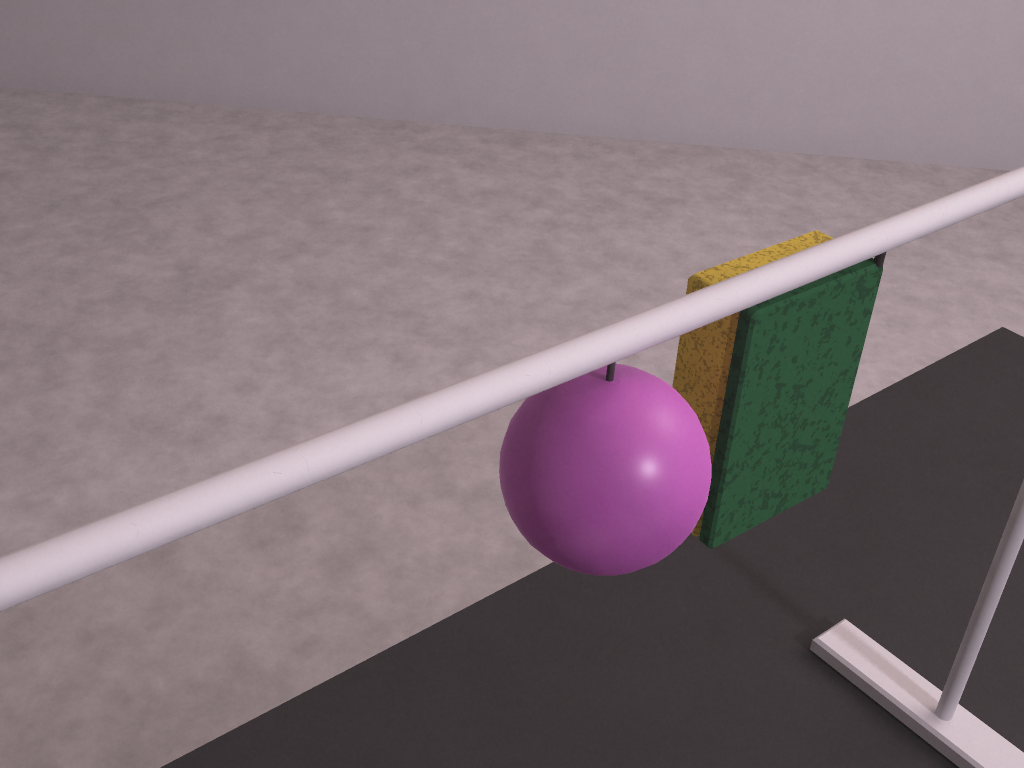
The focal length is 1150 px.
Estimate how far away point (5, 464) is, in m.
1.742
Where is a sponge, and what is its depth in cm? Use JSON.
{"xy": [774, 387], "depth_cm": 34.6}
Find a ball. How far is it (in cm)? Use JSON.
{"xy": [606, 471], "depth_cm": 28.0}
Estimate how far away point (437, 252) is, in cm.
237.9
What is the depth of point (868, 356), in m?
2.120
